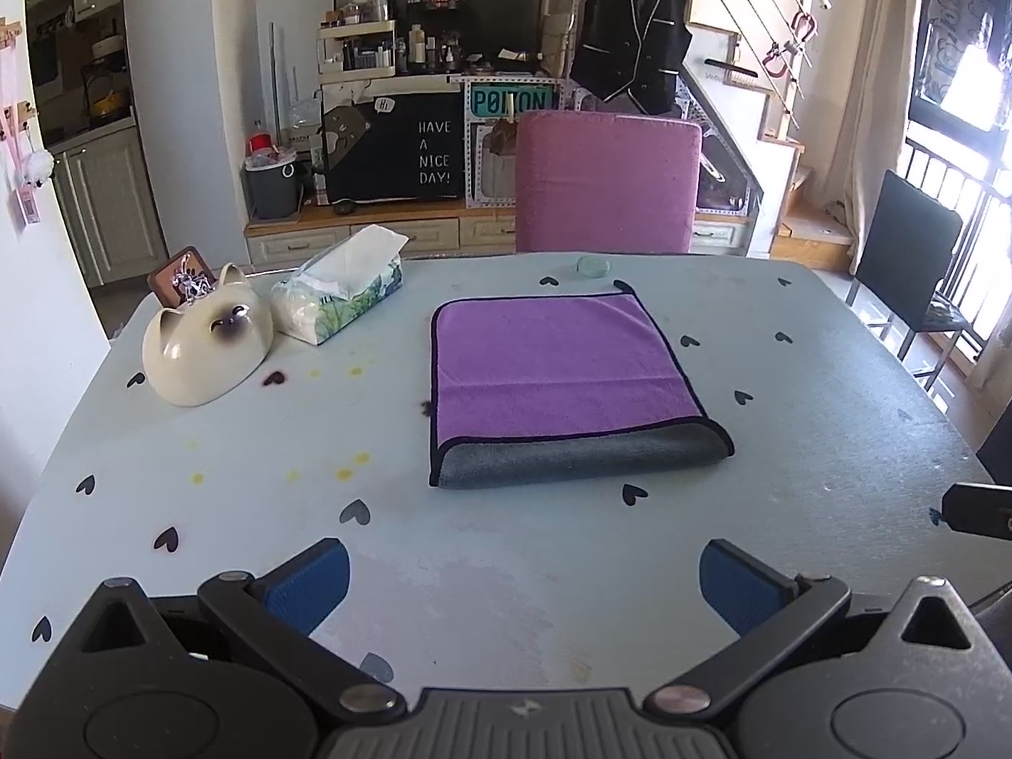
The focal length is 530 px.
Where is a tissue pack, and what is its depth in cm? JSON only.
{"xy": [341, 299], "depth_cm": 60.8}
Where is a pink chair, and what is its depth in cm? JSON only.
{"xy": [607, 181], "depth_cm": 191.6}
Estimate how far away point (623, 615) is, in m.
0.393
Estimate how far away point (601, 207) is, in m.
1.977
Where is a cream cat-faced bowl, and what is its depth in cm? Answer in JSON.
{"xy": [206, 349], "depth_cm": 50.8}
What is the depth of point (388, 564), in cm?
41.7
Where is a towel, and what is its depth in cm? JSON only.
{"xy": [567, 388], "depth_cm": 58.0}
